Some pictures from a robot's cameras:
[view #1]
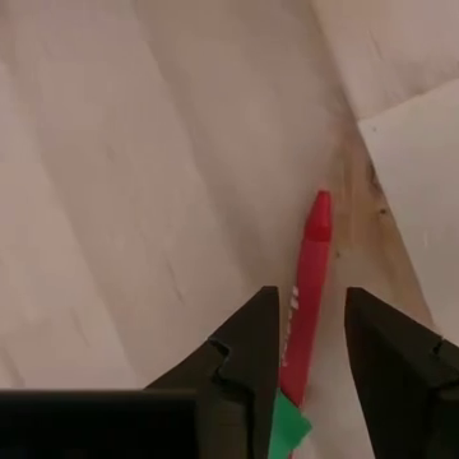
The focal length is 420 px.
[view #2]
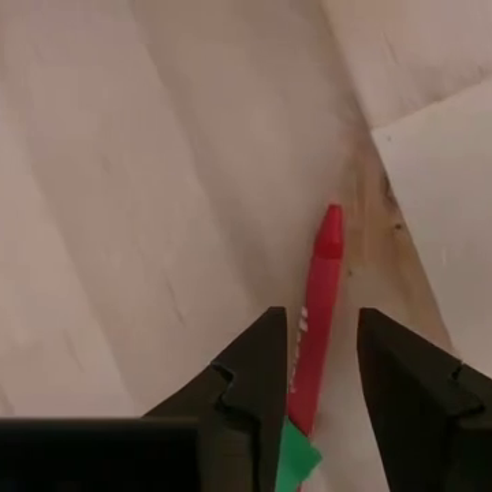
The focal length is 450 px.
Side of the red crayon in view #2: right.
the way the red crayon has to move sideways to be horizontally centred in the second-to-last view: left.
